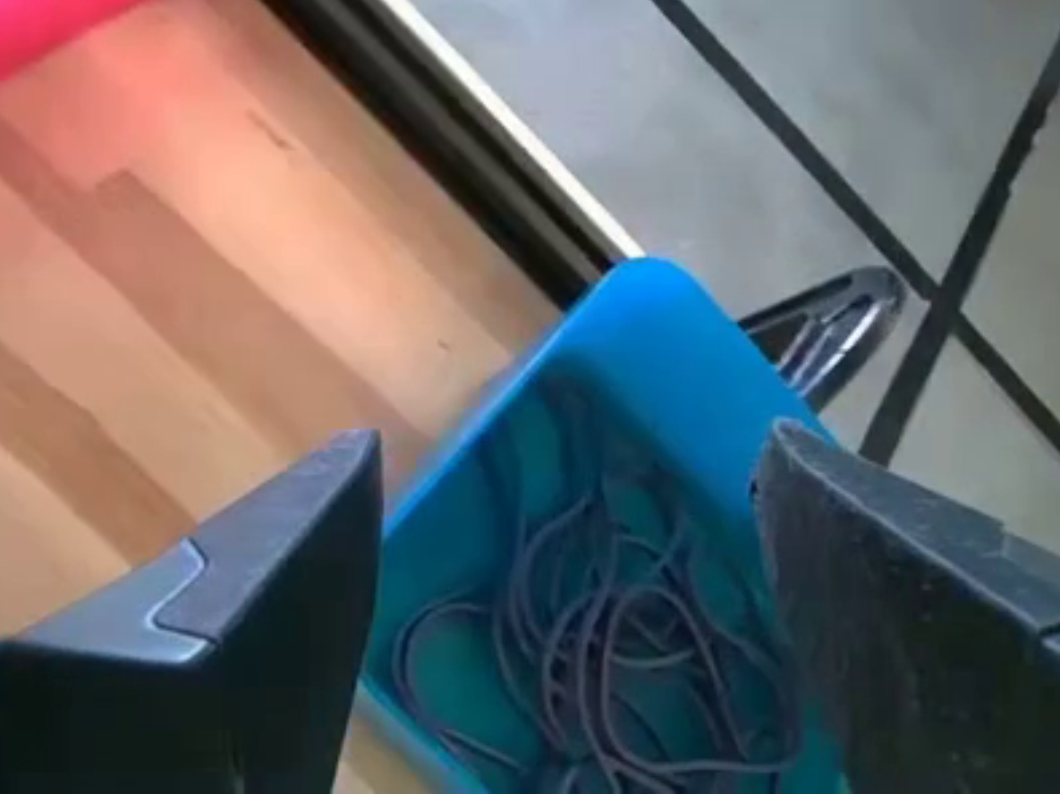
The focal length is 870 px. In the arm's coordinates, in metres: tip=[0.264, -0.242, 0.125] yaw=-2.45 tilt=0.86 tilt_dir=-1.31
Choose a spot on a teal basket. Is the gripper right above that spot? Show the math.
Teal basket: at (615, 368)
Where the gripper would land: (311, 570)
Error right in the image ≈ 0.081 m
Error up in the image ≈ 0.059 m
Image right, in the arm's axes = (cos(yaw), sin(yaw)) = (cos(-2.45), sin(-2.45)) = (-0.770, -0.638)
Image up, in the arm's axes = (-sin(yaw), cos(yaw)) = (0.638, -0.770)
Move = error right × image right + error up × image up = 0.081 × (-0.770, -0.638) + 0.059 × (0.638, -0.770) = (-0.025, -0.097) m
New position = tip + move = (0.264, -0.242) + (-0.025, -0.097) = (0.239, -0.339) m
Distance to move = √((-0.025)² + (-0.097)²) = 0.100 m
Lined up (within 0.02 m)? 0.100 ≥ 0.02, so no
